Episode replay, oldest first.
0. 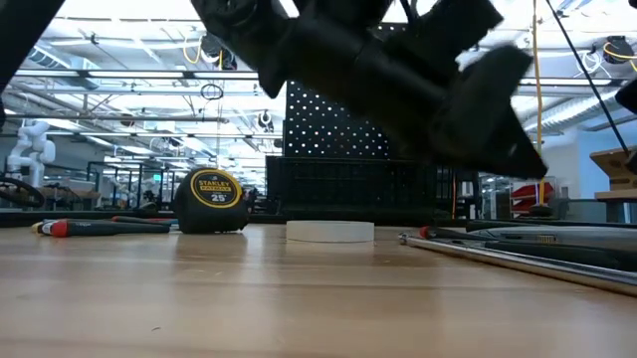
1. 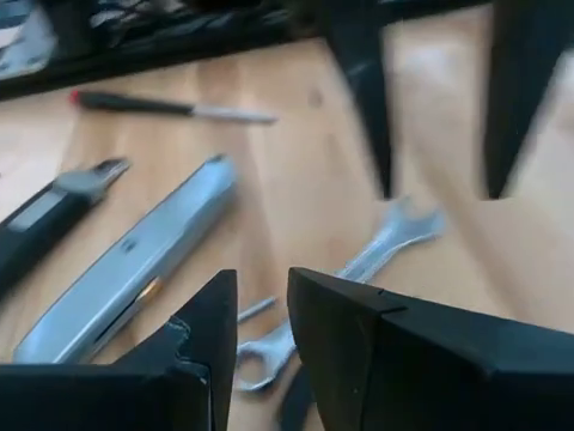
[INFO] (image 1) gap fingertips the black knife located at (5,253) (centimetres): 15.5
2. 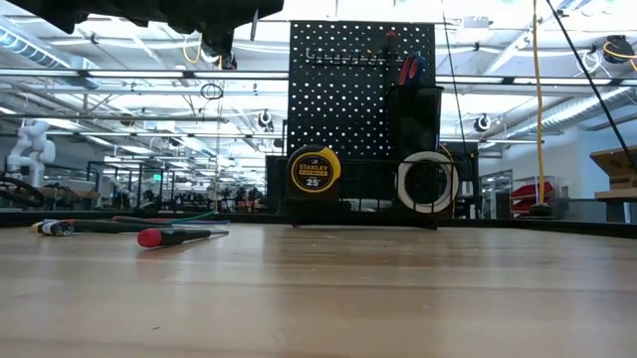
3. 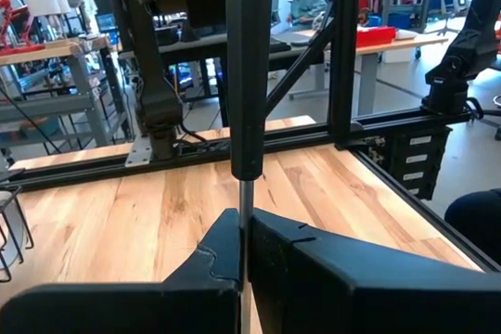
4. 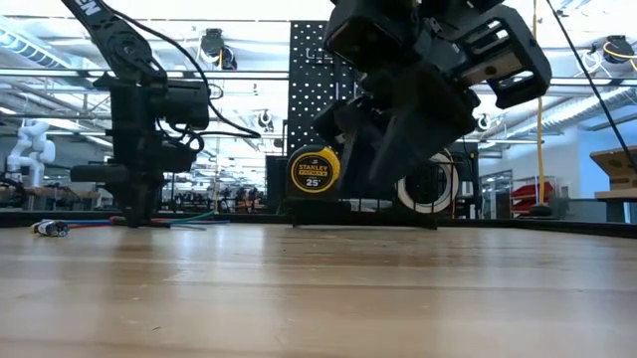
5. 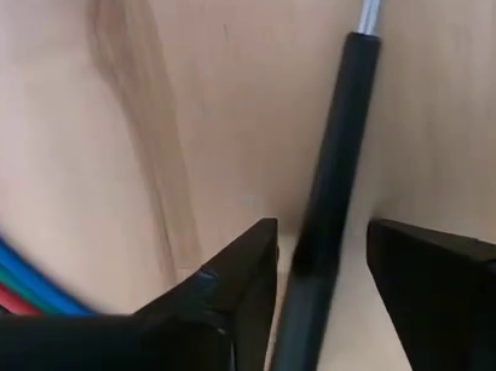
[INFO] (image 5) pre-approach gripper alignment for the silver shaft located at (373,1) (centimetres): right: 0.4, then up: 5.9
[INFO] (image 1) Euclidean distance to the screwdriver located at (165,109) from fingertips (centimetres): 21.3
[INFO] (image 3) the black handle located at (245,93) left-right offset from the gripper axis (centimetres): left: 0.4
